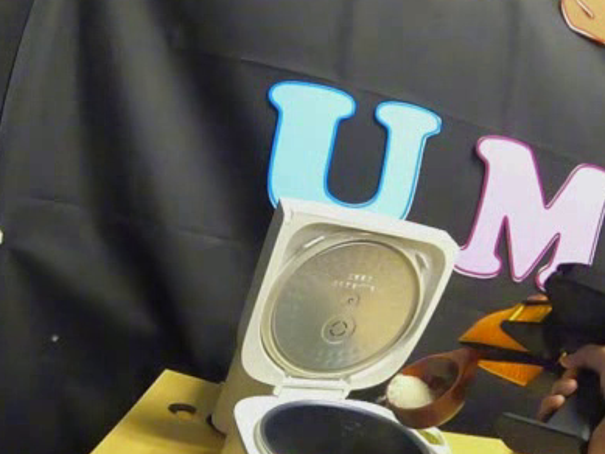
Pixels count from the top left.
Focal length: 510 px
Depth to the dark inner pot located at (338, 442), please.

589 mm

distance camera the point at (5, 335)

862 mm

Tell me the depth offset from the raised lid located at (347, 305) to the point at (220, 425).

115 mm

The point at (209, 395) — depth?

869 mm

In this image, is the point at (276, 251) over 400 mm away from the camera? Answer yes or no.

yes

